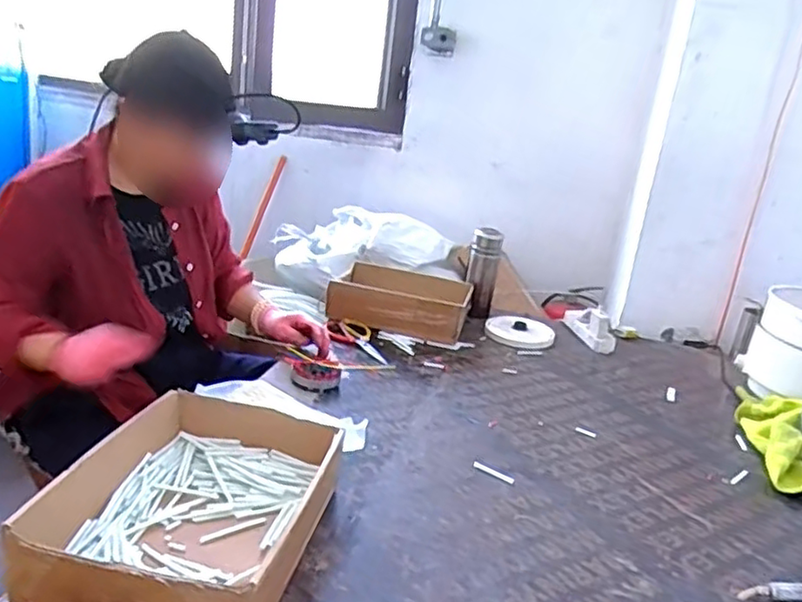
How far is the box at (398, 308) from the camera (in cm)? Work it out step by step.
Edge pixels: (327, 287), (467, 315)
Actual size ≈ 32.9 cm
Size in pixels = sqrt((467 - 327)^2 + (315 - 287)^2) = 143 px
Focal length ≈ 650 px
Depth = focal length * actual size / size in pixels = 650 * 32.9 / 143 = 149.5 cm
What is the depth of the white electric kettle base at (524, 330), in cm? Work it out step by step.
Edge pixels: (484, 328), (555, 337)
Actual size ≈ 16.9 cm
Size in pixels = sqrt((555 - 484)^2 + (337 - 328)^2) = 72 px
Depth = focal length * actual size / size in pixels = 650 * 16.9 / 72 = 152.6 cm
